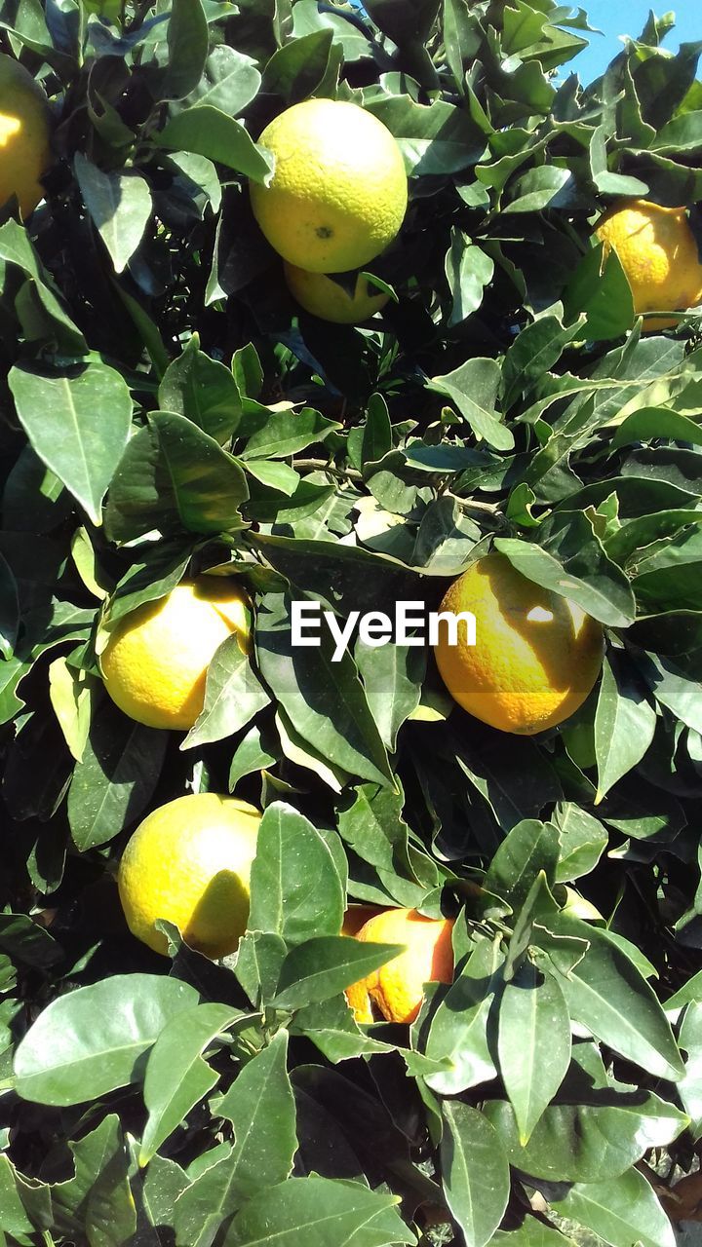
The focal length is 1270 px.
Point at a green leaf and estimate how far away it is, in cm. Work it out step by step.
Pixel: (589, 1136)
Endpoints: (503, 1144), (685, 1118)
Size in pixels = sqrt((685 - 503)**2 + (1144 - 1118)**2) = 184 px
True size ~ 8.2 cm
Distance from the camera = focal length * true size / size in pixels = 1270 * 8.2 / 184 = 56.6 cm
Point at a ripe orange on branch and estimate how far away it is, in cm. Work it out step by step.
Pixel: (518, 650)
Endpoints: (466, 571), (564, 720)
Size in pixels = sqrt((564 - 466)**2 + (720 - 571)**2) = 178 px
True size ~ 8.0 cm
Distance from the camera = focal length * true size / size in pixels = 1270 * 8.0 / 178 = 57.1 cm
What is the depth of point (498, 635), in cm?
56.4
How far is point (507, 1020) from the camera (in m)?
0.538
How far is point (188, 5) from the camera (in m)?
0.539
